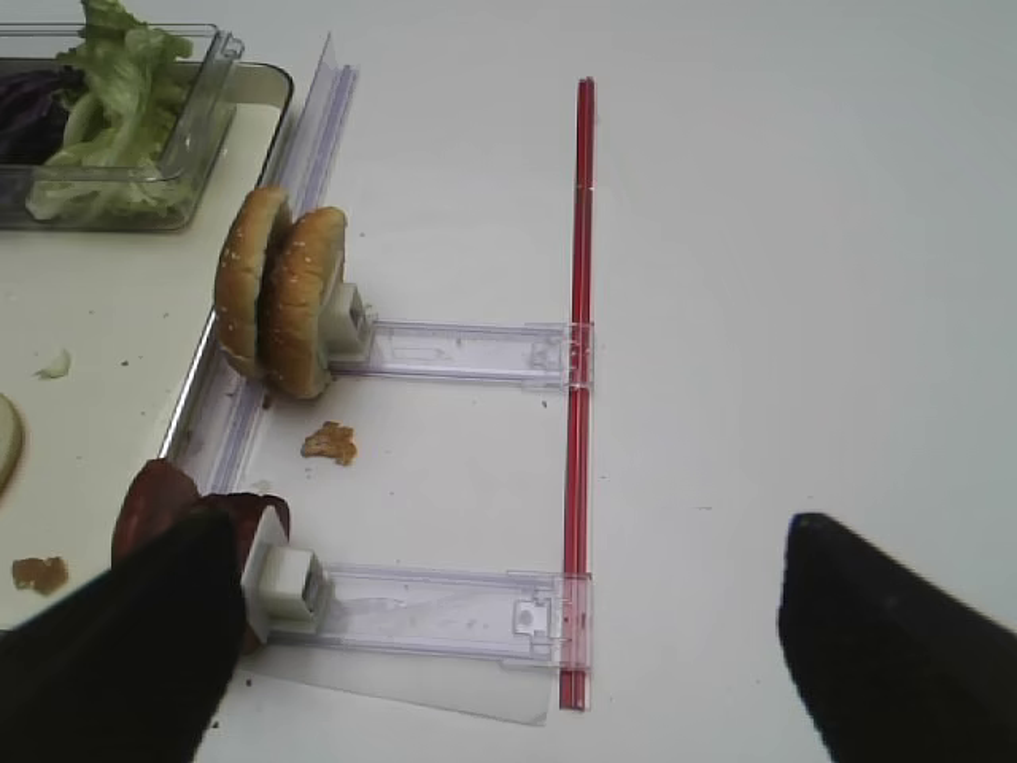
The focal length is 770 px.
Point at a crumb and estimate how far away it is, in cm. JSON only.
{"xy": [334, 441], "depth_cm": 37.3}
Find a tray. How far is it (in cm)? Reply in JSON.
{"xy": [121, 301], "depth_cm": 42.3}
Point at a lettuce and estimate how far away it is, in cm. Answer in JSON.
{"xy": [121, 120], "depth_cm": 45.0}
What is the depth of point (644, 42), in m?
0.554
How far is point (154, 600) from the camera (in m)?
0.093
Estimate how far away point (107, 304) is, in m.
0.422
